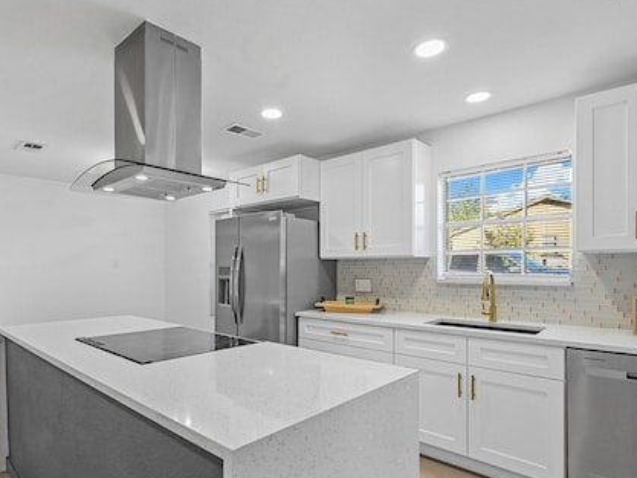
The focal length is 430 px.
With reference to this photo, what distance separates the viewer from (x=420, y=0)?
199 centimetres

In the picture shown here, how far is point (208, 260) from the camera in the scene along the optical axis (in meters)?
5.72

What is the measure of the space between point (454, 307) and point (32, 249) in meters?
4.92

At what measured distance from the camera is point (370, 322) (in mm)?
3169

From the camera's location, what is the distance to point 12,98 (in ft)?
9.25

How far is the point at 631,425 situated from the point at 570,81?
1.99m

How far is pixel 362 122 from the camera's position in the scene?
3560 millimetres

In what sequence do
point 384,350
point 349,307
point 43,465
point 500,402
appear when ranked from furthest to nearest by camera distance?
point 349,307 > point 384,350 > point 500,402 > point 43,465

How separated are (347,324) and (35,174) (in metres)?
4.24

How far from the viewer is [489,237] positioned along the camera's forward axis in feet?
11.3

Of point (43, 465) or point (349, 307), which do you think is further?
point (349, 307)

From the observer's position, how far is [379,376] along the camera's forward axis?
1.43m

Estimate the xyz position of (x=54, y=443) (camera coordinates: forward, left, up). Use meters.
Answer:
(1.82, 1.23, -0.95)

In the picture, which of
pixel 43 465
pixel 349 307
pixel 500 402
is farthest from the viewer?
pixel 349 307

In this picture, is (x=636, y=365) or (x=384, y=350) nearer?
(x=636, y=365)

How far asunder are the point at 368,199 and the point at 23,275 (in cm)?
430

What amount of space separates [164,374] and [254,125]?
8.36 ft

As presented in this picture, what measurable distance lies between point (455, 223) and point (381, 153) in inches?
33.0

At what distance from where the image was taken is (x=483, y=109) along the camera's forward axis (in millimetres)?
3300

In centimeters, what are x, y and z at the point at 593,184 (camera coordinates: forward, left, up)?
(265, -156, 30)

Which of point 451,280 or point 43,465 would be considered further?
point 451,280

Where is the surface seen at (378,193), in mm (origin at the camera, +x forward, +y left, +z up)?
(3666, -477, 370)

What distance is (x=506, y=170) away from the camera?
3408 mm
